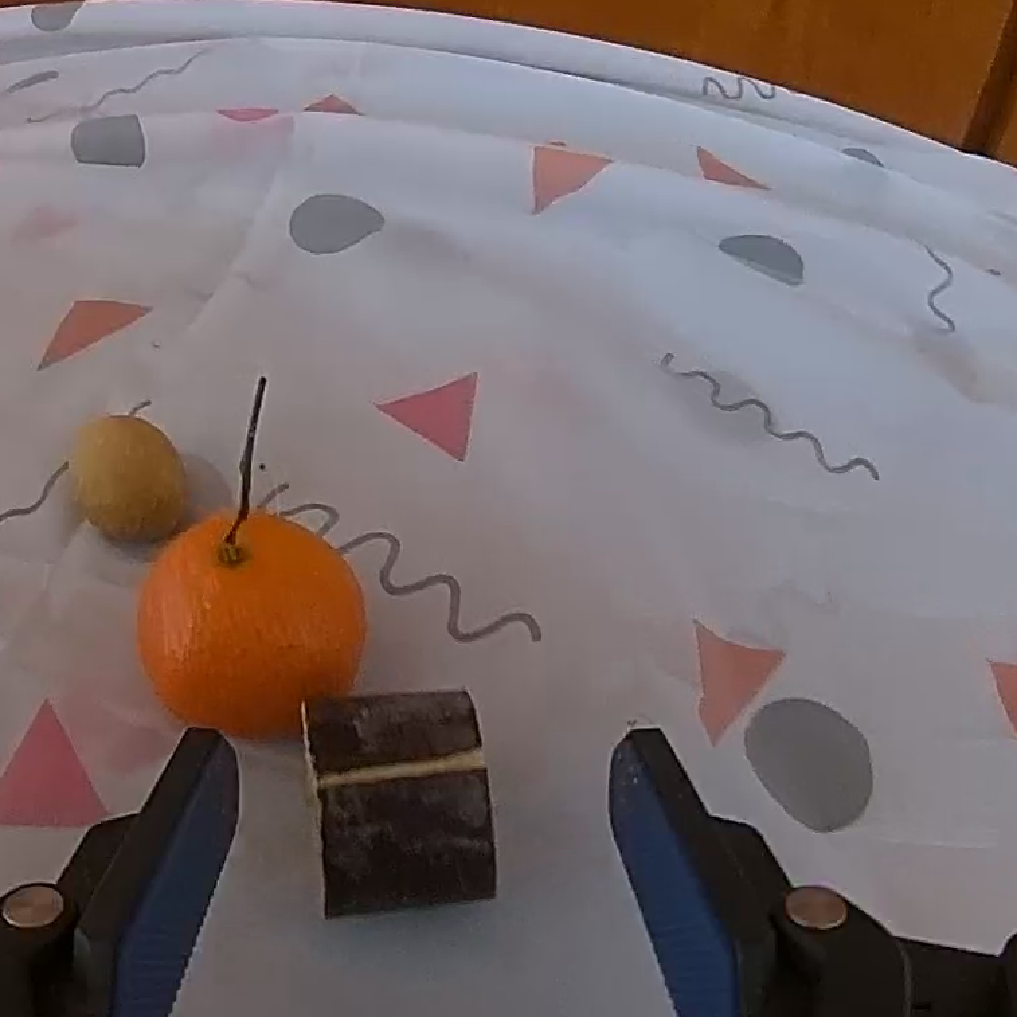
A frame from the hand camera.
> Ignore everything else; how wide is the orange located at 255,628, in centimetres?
Measured across, the orange located at 255,628 comes to 3.9 cm.
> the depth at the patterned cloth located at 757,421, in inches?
Along the camera's viewing axis, the patterned cloth located at 757,421 is 8.3 in out.
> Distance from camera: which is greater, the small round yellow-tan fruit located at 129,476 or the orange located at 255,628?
Comparing how far the small round yellow-tan fruit located at 129,476 and the orange located at 255,628 are from the camera, the farther is the small round yellow-tan fruit.
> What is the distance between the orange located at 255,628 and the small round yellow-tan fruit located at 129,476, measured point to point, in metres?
The orange located at 255,628 and the small round yellow-tan fruit located at 129,476 sit about 0.055 m from each other.
